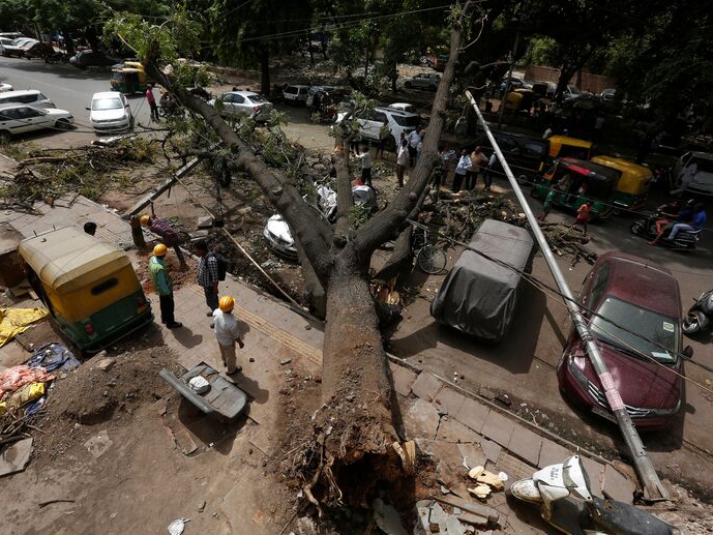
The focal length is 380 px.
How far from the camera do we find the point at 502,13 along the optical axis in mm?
20242

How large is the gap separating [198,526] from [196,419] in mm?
1599

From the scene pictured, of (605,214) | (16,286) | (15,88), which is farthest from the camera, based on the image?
(15,88)

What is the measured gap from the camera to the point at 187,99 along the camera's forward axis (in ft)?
36.2

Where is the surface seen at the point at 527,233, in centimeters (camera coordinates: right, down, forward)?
(418, -84, 950)

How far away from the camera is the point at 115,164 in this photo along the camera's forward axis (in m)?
14.7

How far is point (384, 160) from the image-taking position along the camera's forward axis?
17589 millimetres

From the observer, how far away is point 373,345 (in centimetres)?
575

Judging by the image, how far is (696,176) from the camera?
15.9 meters

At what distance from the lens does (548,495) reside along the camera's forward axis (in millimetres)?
4565

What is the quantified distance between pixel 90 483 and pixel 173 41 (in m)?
11.1

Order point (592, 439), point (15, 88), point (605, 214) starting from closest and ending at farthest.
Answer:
1. point (592, 439)
2. point (605, 214)
3. point (15, 88)

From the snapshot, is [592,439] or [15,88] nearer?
[592,439]

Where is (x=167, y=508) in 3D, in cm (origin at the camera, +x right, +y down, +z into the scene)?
(-240, 306, 483)

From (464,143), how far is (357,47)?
12922 mm

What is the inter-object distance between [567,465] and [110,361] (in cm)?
681

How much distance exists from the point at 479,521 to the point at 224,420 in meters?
3.74

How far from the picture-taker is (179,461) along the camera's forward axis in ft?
17.6

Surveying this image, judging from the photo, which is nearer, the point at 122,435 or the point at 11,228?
the point at 122,435

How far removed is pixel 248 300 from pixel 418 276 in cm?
453

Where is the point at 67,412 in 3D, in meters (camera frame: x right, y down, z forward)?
(-4.33, 2.17, 5.68)

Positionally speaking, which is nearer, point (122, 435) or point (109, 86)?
point (122, 435)

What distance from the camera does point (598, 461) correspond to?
5854 millimetres
